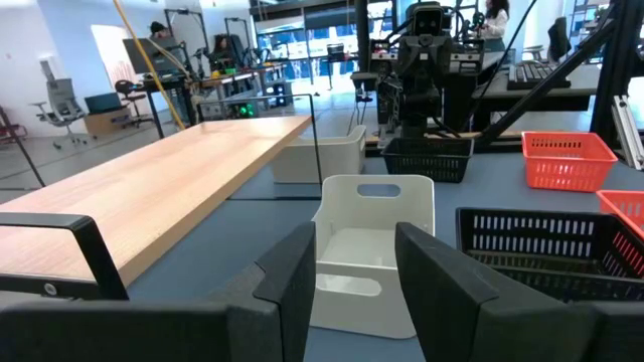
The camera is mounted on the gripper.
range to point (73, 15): 377 cm
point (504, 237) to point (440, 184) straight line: 21 cm
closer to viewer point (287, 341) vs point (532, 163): point (287, 341)
